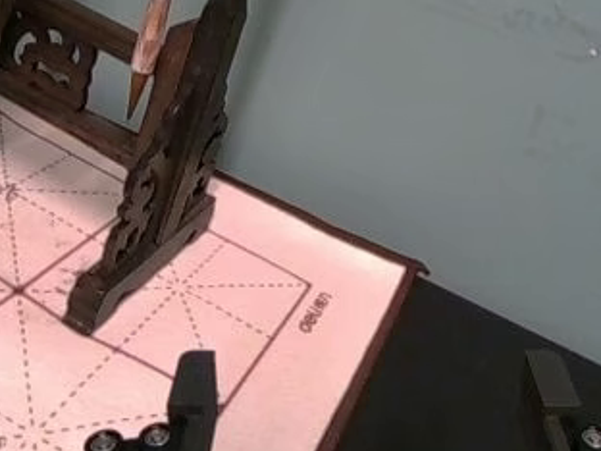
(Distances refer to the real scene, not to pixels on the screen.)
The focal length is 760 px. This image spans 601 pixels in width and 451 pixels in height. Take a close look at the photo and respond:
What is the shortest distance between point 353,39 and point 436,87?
2.03 inches

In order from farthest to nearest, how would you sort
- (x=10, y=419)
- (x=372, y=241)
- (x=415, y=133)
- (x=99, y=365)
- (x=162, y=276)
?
1. (x=372, y=241)
2. (x=415, y=133)
3. (x=162, y=276)
4. (x=99, y=365)
5. (x=10, y=419)

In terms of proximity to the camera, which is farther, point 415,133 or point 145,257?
point 415,133

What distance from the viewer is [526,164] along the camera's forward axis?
0.403 m

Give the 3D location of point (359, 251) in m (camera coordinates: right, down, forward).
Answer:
(0.033, 0.014, 0.429)

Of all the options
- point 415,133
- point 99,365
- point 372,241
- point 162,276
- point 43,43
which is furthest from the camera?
point 372,241

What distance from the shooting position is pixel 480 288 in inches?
17.33

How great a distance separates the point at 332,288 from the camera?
0.396 meters

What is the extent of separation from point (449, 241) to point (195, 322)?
16.3 cm

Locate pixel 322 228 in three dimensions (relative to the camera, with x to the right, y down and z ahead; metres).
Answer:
(0.013, 0.001, 0.436)

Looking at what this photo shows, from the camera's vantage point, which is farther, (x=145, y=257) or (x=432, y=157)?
(x=432, y=157)

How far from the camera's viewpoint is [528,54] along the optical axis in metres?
0.377

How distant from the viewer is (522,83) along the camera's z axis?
0.384m

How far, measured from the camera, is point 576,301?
428 mm

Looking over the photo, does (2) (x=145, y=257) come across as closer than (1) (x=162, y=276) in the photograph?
Yes

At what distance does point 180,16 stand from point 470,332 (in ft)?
0.778

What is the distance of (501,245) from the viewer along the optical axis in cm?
42.7

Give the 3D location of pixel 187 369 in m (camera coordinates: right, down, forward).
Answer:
(-0.023, 0.029, 0.160)

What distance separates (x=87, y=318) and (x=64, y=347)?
0.046ft

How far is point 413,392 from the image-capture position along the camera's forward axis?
355 millimetres

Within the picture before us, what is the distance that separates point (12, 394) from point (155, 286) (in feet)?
0.278

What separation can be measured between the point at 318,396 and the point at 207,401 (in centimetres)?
19.0

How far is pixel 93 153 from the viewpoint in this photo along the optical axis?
0.425 meters
